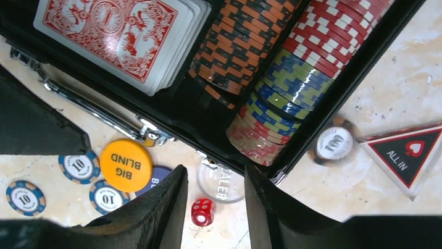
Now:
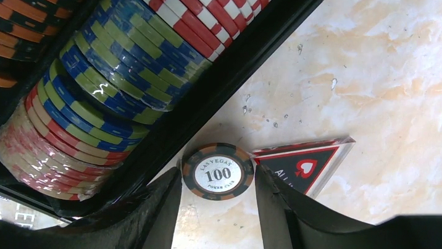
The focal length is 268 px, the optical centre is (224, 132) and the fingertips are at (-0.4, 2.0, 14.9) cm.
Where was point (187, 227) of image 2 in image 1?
[322, 200]
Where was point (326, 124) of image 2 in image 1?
[429, 111]
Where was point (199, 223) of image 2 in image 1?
[330, 198]
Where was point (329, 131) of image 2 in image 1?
[434, 116]
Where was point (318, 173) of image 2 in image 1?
[428, 152]
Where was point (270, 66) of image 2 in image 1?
[373, 75]
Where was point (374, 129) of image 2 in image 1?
out of view
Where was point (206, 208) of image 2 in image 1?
[335, 184]
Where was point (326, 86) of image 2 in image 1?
[423, 82]
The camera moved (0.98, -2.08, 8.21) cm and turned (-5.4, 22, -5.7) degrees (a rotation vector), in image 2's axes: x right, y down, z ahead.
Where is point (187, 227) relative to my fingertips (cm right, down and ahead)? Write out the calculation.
Same point in image 1: (322, 200)
Lens distortion: small
Corrected for the turn = (322, 200) rotated by (5.4, -22, 5.7) degrees = (209, 174)
Disparity in y = 174 − 227 = -53 px
Pixels from centre = 174 − 132 = 42 px
Depth = (focal length × move down − pixels from centre × move ahead) / disparity = (268 × (-2.08) − 42 × 8.21) / (-53) = (-557.44 − 344.82) / (-53) = -902.26 / (-53) = 17.0 cm
Right of the camera = (x − centre x) × depth / focal length = (187 − 224) × 17.0 / 268 = -2.3 cm
Down from the camera = (y − centre y) × depth / focal length = (227 − 132) × 17.0 / 268 = 6.0 cm
From the fingertips = (right, down, depth) − fingertips = (-2.3, 6.0, 17.0) − (-0.4, 2.0, 14.9) = (-1.9, 4.0, 2.1) cm
Would closing now pinch that exact spot? no
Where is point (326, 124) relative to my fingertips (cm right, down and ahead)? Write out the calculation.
Same point in image 1: (429, 111)
Lens distortion: small, but the parallax is too slight for a reliable depth
Estimated depth ≈ 15.9 cm
Right of the camera = (x − centre x) × depth / focal length = (326 − 224) × 15.9 / 268 = 6.1 cm
Down from the camera = (y − centre y) × depth / focal length = (124 − 132) × 15.9 / 268 = -0.5 cm
From the fingertips = (right, down, depth) − fingertips = (6.1, -0.5, 15.9) − (-0.4, 2.0, 14.9) = (6.5, -2.5, 1.0) cm
Would closing now pinch that exact spot? no
